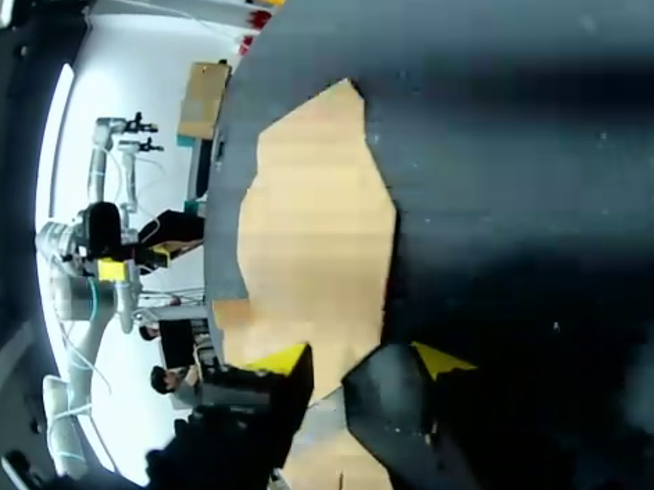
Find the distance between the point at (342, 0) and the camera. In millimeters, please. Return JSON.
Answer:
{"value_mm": 178}
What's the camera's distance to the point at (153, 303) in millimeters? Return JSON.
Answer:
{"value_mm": 1880}
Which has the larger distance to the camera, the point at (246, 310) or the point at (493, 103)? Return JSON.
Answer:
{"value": "point at (246, 310)"}
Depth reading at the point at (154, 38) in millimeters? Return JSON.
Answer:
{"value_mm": 2253}
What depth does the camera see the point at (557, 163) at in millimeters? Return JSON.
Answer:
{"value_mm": 65}
